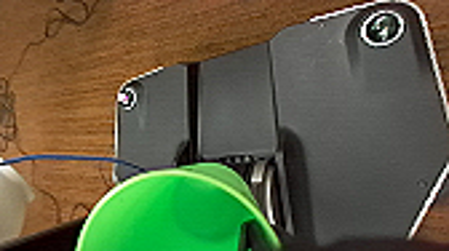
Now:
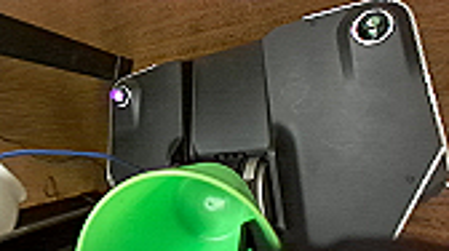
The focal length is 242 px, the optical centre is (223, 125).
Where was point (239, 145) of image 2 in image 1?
[245, 148]
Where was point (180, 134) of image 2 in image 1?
[186, 137]
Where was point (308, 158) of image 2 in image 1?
[317, 162]
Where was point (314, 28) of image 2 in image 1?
[321, 30]
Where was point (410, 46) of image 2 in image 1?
[421, 49]
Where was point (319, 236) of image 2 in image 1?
[328, 240]
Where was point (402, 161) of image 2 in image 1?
[413, 165]
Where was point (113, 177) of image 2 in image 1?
[118, 178]
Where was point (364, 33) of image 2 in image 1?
[374, 35]
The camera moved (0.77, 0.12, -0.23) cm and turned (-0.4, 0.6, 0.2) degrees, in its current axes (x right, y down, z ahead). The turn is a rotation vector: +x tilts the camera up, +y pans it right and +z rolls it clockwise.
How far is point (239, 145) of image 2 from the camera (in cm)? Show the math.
In image 1: (245, 148)
Lens distortion: small
Corrected for the turn = (245, 148) rotated by (0.4, -0.6, -0.2) degrees = (243, 146)
Shift in x = 243 - 239 = 4 px, too small to triangulate
Depth by eye ≈ 48.1 cm
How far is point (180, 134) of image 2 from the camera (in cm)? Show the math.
In image 1: (186, 137)
Lens distortion: small
Corrected for the turn = (186, 137) rotated by (0.4, -0.6, -0.2) degrees = (183, 135)
Shift in x = 183 - 180 = 3 px, too small to triangulate
Depth by eye ≈ 51.9 cm
